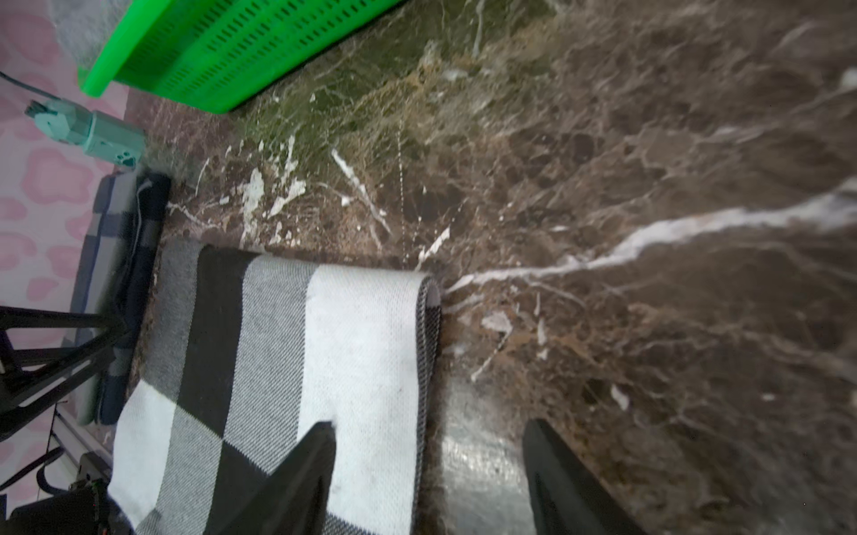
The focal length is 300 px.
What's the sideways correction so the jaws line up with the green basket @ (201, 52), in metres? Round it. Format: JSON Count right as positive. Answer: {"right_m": -0.17}
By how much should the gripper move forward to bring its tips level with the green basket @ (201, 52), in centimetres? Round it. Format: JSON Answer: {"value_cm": 20}
